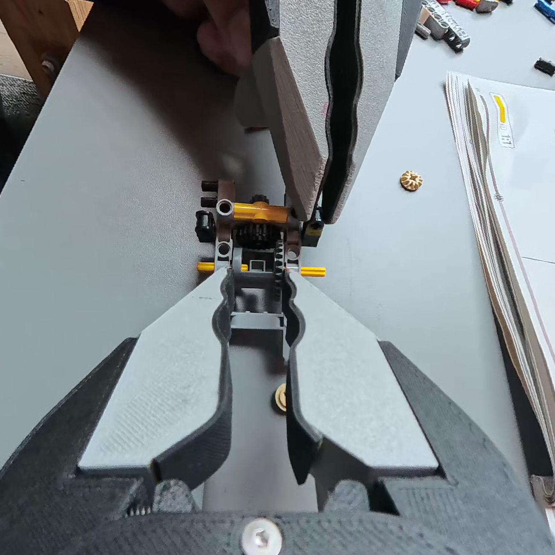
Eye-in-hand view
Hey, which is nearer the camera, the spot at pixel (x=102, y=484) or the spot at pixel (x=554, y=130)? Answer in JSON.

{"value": "spot at pixel (x=102, y=484)"}

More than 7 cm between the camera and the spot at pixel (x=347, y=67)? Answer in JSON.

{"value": true}

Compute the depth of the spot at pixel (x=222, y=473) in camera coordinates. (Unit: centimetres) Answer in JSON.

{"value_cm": 13.5}

